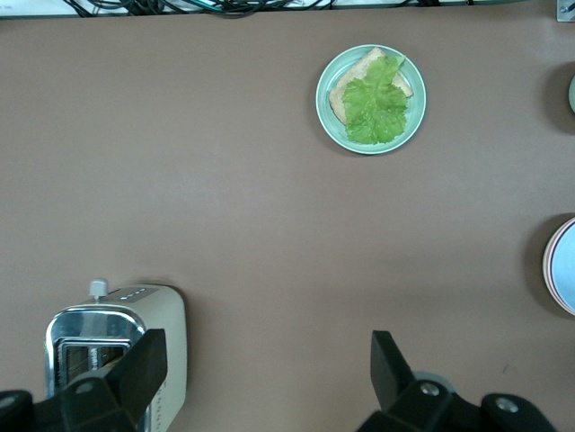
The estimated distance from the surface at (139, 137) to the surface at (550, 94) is 78.5 cm.
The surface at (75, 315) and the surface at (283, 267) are 34.3 cm apart.
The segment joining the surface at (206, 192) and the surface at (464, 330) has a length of 56.0 cm.
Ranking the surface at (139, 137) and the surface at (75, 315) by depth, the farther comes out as the surface at (139, 137).
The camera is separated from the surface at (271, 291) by 66.6 cm.
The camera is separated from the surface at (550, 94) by 64.7 cm.
